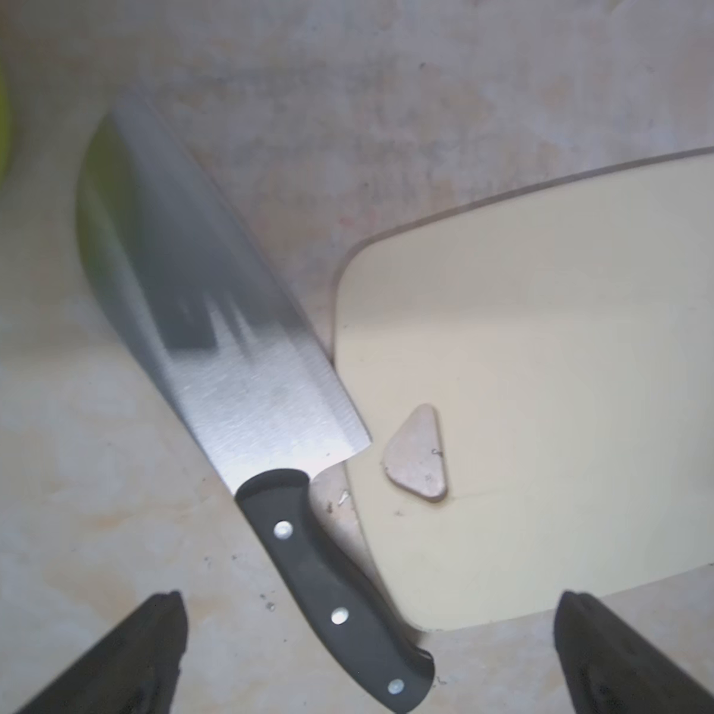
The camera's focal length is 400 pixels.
**From the camera's perspective, should a hand pushing the grey blade sideways toward the gripper start on its left or right side?**
Left

**To keep the part of the board at pixel (648,331) in the shot while discarding one half, right or left, which half goes?**
Left

**If you read the photo like a line of English text, does the grey blade come after or before the middle?**
Before

